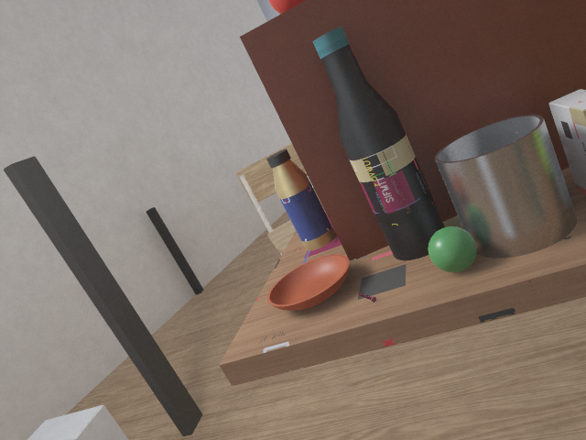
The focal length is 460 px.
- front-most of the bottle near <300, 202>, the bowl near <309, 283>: The bowl.
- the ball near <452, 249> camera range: 38.1 cm.
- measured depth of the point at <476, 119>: 47.7 cm.
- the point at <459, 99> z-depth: 47.2 cm.
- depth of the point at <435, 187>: 50.0 cm.
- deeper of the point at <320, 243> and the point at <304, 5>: The point at <320, 243>.
